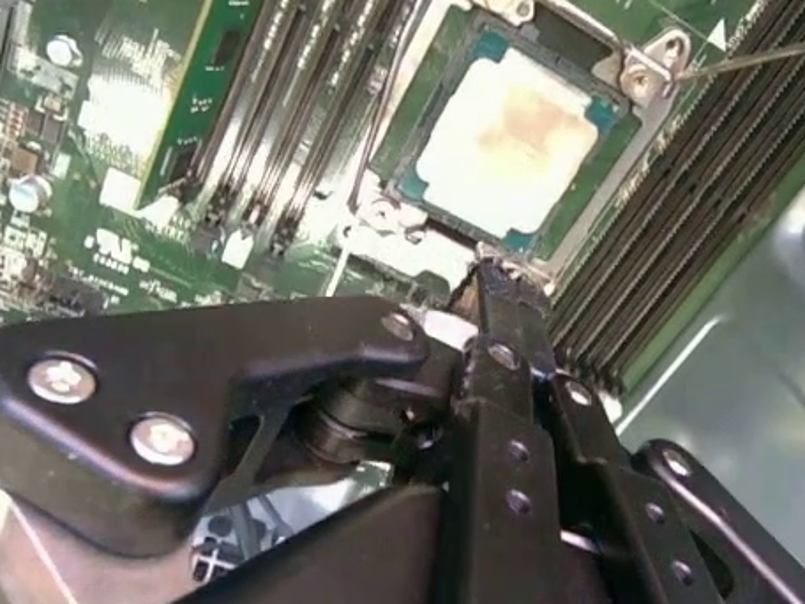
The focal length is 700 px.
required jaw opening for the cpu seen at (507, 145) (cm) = 4
